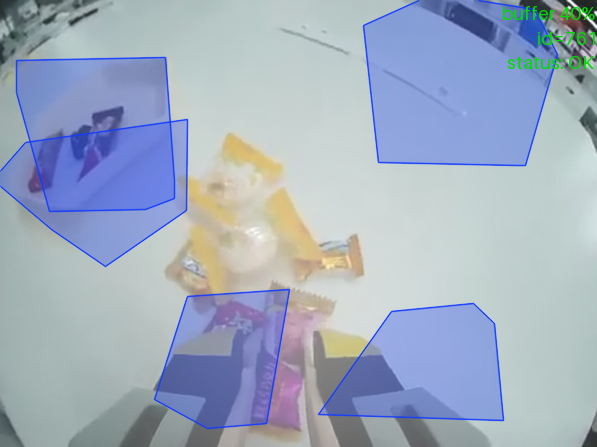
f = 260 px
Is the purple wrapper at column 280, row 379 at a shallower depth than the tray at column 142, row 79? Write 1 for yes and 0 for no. 1
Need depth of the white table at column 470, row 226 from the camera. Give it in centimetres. approx. 18.6 cm
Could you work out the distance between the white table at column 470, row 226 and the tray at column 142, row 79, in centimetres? approx. 36.9 cm
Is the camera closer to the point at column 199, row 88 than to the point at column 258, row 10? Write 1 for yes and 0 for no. 1
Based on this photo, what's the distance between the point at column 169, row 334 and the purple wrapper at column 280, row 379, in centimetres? approx. 7.7 cm
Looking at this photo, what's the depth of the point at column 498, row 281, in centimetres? approx. 16.5 cm
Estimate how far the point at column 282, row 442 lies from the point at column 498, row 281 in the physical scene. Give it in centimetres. approx. 19.4 cm
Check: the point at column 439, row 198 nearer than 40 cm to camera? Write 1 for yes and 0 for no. 1
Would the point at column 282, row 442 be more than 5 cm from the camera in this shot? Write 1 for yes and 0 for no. 1
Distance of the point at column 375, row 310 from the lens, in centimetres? approx. 15.3 cm
